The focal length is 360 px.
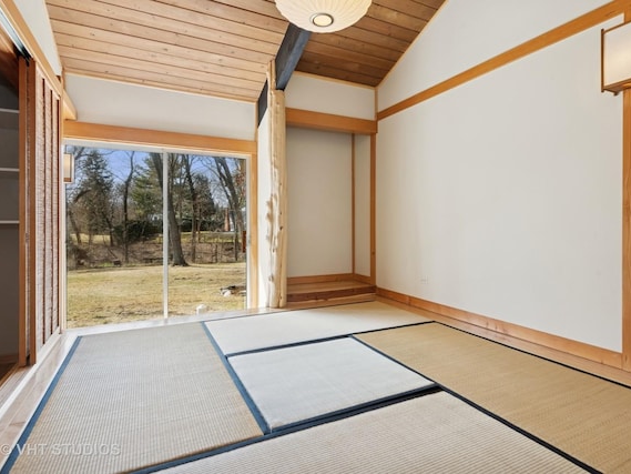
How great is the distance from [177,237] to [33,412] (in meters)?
2.67

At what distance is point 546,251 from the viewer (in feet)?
9.38

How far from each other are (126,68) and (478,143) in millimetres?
3716

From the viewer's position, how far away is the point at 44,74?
2801 millimetres

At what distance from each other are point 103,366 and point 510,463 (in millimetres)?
2466

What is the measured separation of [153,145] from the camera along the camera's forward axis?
4.15m

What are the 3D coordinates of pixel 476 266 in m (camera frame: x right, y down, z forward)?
(1.56, 0.29, 3.47)

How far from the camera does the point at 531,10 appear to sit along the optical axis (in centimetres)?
297

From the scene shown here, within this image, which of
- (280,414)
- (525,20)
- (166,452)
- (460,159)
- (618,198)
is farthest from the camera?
(460,159)

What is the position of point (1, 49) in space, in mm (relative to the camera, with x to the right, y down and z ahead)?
(-2022, -1208, 2326)

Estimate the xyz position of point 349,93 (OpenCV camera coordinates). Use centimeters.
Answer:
(45, -189, 474)

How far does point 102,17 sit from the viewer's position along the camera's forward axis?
3338 millimetres

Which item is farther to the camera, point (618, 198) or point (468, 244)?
point (468, 244)

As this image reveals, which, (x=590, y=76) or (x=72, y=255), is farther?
(x=72, y=255)

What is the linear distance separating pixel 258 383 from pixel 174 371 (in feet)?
2.04

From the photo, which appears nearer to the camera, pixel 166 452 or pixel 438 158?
pixel 166 452

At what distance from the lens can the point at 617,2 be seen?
7.93 feet

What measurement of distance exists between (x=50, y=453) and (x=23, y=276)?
1390mm

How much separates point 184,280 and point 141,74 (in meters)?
2.41

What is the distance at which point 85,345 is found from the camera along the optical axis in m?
2.88

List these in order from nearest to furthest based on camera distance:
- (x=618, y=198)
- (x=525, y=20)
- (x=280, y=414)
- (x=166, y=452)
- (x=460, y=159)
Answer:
(x=166, y=452)
(x=280, y=414)
(x=618, y=198)
(x=525, y=20)
(x=460, y=159)

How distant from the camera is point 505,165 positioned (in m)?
3.17

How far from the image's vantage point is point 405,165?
172 inches
